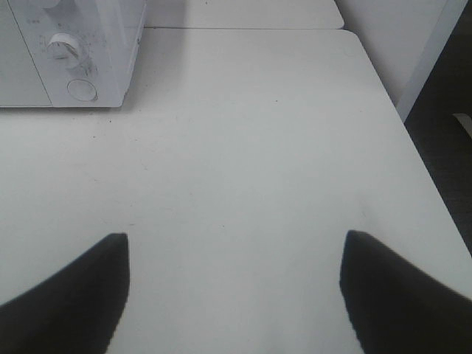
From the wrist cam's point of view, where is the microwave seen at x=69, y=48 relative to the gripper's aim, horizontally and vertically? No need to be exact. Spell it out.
Left eighteen centimetres, up four centimetres.

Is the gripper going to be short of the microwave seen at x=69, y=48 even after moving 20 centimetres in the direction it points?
Yes.

